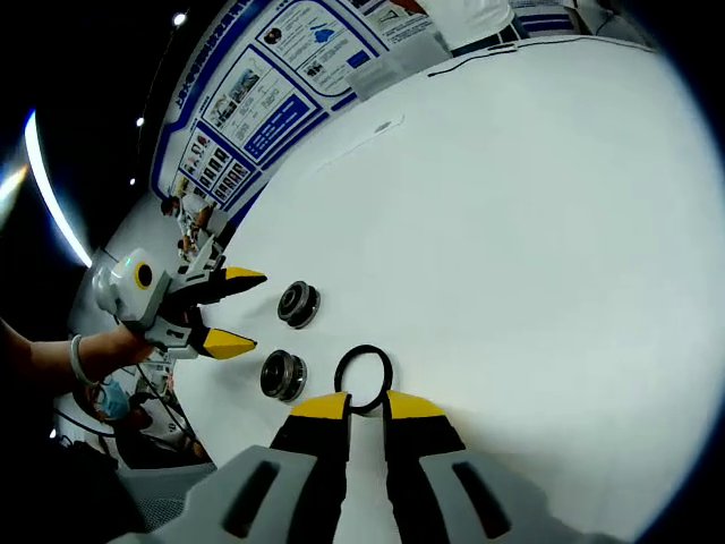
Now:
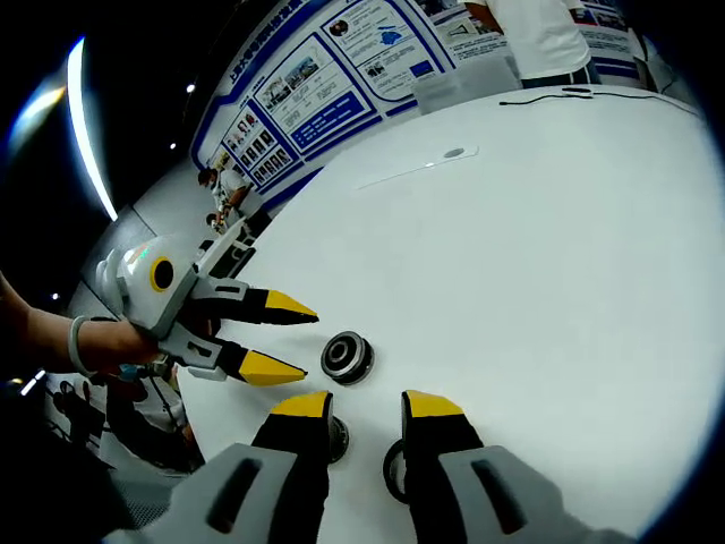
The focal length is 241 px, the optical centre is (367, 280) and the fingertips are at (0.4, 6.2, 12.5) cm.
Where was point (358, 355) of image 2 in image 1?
[303, 296]
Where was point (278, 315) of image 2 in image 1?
[235, 286]
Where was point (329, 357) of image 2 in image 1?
[282, 305]
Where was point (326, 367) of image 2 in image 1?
[281, 314]
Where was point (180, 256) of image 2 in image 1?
[156, 262]
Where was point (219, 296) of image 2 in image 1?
[189, 284]
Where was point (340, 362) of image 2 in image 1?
[290, 305]
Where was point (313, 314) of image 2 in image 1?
[262, 275]
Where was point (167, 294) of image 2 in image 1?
[149, 290]
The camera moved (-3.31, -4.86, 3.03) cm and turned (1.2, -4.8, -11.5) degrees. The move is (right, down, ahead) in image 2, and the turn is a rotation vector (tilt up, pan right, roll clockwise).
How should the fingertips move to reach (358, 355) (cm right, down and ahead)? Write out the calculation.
In image 1: (303, 296)
Lens distortion: small
Corrected for the turn = (303, 296) rotated by (-1.2, 4.8, 11.5) degrees = (322, 290)
Shift in y = 290 − 355 = -65 px
Pixels from centre = 290 − 280 = 10 px
Depth = (focal length × move down − pixels from centre × move ahead) ÷ shift = (241 × (-4.86) − 10 × 3.03) ÷ (-65) = (-1171.26 − 30.3) ÷ (-65) = -1201.56 ÷ (-65) = 18.5 cm
Right of the camera ≈ -0.7 cm
Down from the camera ≈ 6.0 cm
From the fingertips = (right, down, depth) − fingertips = (-0.7, 6.0, 18.5) − (0.4, 6.2, 12.5) = (-1.1, -0.2, 6.0) cm
Between the fingers? no
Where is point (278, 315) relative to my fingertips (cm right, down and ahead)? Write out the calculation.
In image 1: (235, 286)
Lens distortion: too large to triangulate
Depth ≈ 19.4 cm
Right of the camera ≈ -7.6 cm
Down from the camera ≈ 3.0 cm
From the fingertips = (right, down, depth) − fingertips = (-7.6, 3.0, 19.4) − (0.4, 6.2, 12.5) = (-8.0, -3.2, 6.9) cm
Between the fingers? no
